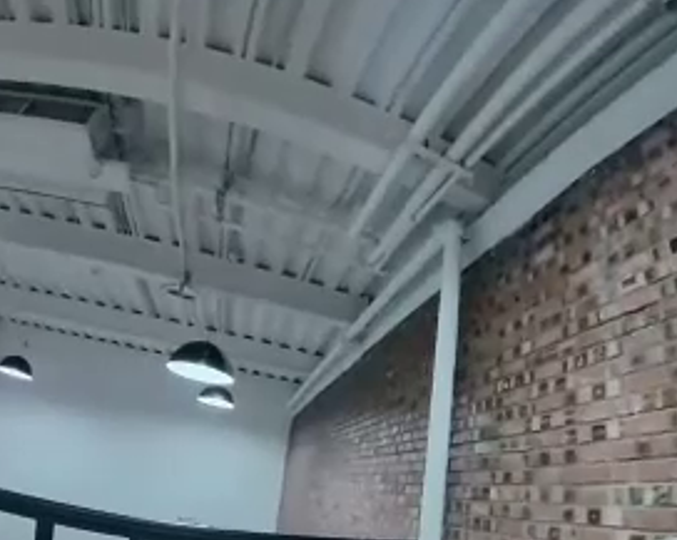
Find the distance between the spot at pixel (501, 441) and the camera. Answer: About 1.19 m.
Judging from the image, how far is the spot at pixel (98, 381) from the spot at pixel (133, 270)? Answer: They're about 3.42 m apart.
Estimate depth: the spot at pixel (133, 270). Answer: It's about 3.29 m away.
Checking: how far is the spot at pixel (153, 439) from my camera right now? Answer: Maybe 5.32 m.
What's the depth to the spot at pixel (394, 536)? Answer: The depth is 1.70 m.
